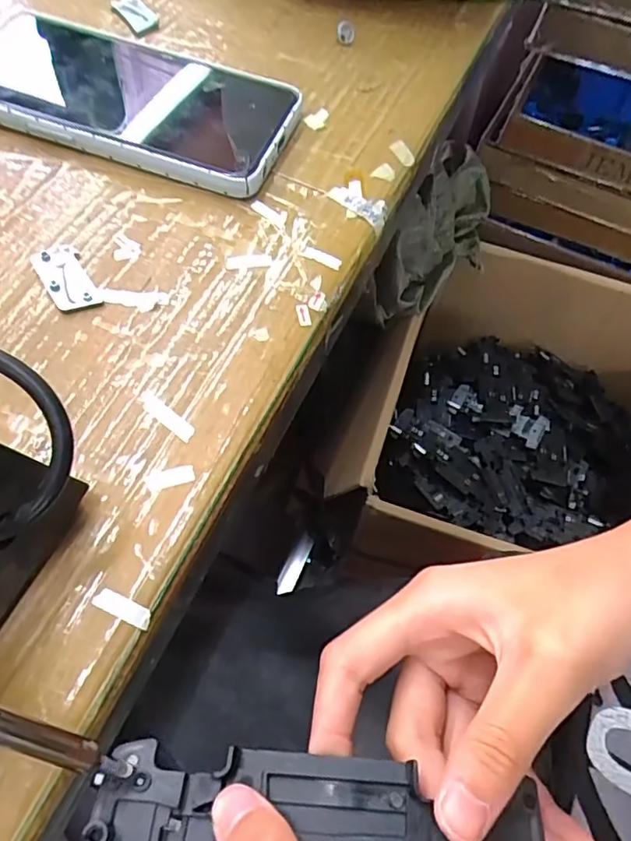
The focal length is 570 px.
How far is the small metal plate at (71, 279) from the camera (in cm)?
23.3
